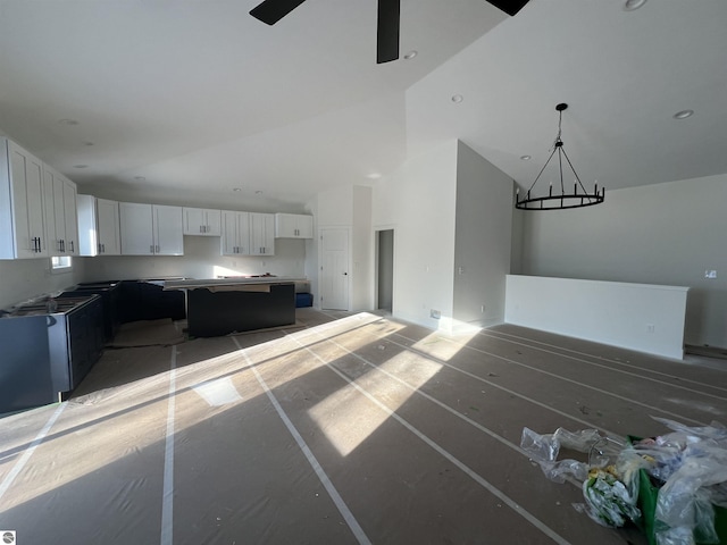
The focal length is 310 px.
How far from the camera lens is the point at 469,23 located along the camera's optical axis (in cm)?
283

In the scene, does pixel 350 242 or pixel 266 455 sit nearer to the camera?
pixel 266 455

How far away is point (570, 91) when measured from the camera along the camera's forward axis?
362cm

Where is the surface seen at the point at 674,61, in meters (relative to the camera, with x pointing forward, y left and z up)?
(3.07, -3.04, 2.06)

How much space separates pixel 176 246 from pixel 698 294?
9306mm

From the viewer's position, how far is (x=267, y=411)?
9.09 ft

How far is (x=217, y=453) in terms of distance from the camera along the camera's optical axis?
2.20 meters

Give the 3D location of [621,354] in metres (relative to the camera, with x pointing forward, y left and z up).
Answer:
(4.36, -3.60, -1.15)

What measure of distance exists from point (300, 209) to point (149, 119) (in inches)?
206

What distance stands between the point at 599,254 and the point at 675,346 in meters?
2.18

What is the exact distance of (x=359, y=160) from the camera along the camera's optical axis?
18.9 ft

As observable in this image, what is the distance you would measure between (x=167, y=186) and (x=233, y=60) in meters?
4.88

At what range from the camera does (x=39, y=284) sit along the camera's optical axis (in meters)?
3.87

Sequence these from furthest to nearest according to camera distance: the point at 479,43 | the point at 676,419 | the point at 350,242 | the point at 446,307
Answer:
the point at 350,242 > the point at 446,307 > the point at 479,43 > the point at 676,419

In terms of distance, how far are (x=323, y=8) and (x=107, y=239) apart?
5804mm

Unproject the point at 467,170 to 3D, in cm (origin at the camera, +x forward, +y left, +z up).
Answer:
(527, -175, 171)

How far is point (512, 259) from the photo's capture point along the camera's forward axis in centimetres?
680

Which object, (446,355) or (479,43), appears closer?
(479,43)

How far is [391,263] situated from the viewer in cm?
789

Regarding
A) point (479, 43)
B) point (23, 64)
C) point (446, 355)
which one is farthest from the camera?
point (446, 355)

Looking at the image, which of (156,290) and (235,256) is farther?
(235,256)

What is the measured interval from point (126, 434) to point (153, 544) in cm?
124

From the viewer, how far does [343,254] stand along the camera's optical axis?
726cm
